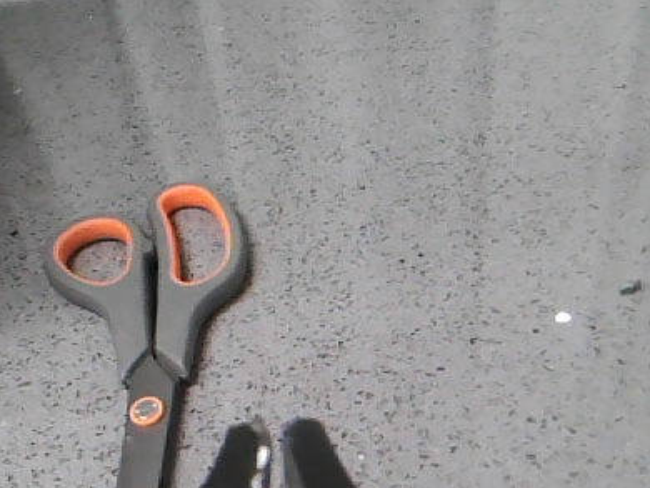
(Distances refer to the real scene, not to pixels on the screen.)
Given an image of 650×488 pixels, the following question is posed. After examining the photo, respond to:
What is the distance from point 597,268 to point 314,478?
0.733 feet

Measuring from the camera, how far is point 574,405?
249 millimetres

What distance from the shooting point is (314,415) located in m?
0.254

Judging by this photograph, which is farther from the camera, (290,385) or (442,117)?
(442,117)

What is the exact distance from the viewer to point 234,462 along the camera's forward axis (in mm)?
97

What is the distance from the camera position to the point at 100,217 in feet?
1.064

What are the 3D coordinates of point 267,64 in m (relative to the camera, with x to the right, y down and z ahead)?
(-0.031, -0.096, 0.438)

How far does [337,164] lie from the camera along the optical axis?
1.178ft

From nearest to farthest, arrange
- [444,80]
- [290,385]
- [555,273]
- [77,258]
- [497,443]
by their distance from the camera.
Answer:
[497,443] → [290,385] → [555,273] → [77,258] → [444,80]

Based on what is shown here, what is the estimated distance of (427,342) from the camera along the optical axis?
27.4cm

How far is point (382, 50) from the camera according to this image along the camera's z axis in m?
0.437

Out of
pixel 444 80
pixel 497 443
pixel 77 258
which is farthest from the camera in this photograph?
pixel 444 80

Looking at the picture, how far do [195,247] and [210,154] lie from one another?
0.068m

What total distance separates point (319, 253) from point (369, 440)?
0.293 ft

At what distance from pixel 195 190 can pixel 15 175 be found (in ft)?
0.327

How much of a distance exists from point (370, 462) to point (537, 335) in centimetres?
7.3

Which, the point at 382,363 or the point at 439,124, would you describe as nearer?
the point at 382,363

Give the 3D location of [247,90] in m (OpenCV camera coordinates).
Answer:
(-0.040, -0.079, 0.418)

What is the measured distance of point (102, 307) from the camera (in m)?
0.287

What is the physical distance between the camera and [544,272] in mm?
295

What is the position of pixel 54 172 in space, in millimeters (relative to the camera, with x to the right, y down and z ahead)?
(-126, -33, 374)

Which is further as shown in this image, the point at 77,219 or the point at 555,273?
the point at 77,219

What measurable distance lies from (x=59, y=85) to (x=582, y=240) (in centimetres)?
28.8
